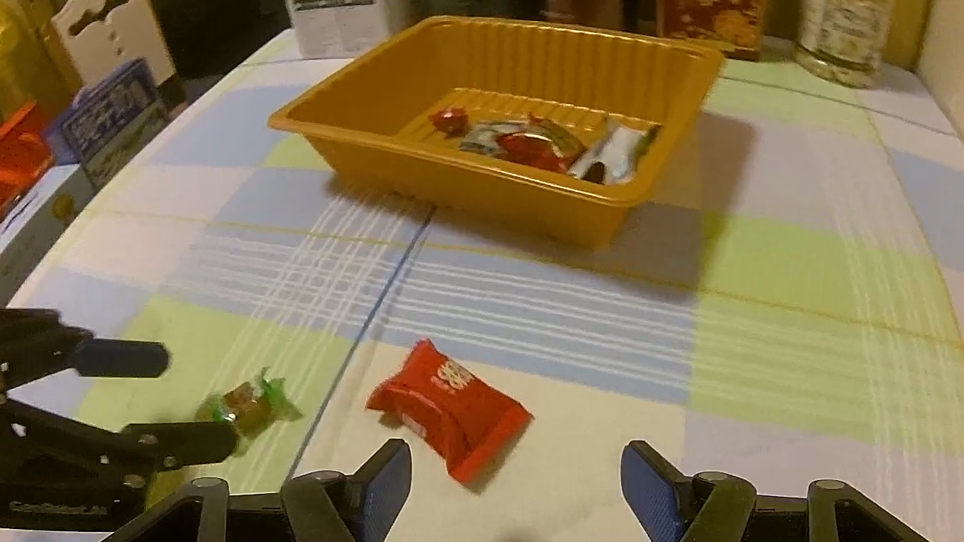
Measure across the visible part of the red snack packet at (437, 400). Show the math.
True size ≈ 5.7 cm
Edge pixels: (400, 371), (499, 450)
Size in pixels = sqrt((499 - 400)^2 + (450 - 371)^2) = 127 px
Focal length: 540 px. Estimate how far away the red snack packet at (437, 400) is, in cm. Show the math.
Distance from the camera = focal length * true size / size in pixels = 540 * 5.7 / 127 = 24.2 cm
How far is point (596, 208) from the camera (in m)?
0.269
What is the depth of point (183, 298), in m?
0.319
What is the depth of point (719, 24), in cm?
45.6
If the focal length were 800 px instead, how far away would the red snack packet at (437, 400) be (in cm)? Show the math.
Distance from the camera = focal length * true size / size in pixels = 800 * 5.7 / 127 = 35.9 cm
